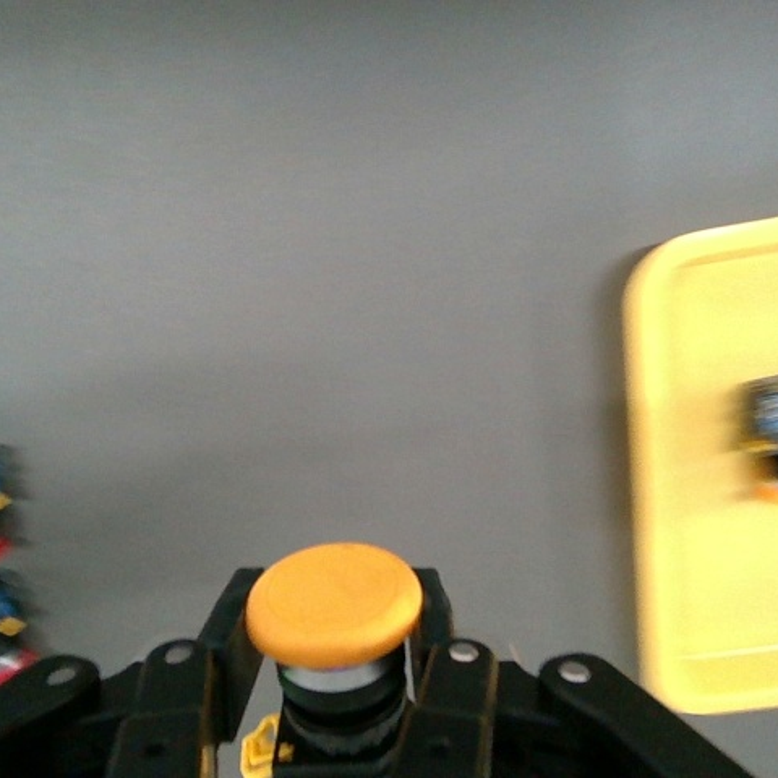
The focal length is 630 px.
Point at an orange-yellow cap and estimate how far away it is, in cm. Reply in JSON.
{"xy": [336, 603], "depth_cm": 12.9}
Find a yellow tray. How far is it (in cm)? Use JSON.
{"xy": [757, 592], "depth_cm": 43.6}
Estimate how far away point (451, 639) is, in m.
0.124
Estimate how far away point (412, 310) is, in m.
0.391
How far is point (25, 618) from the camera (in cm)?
47.1
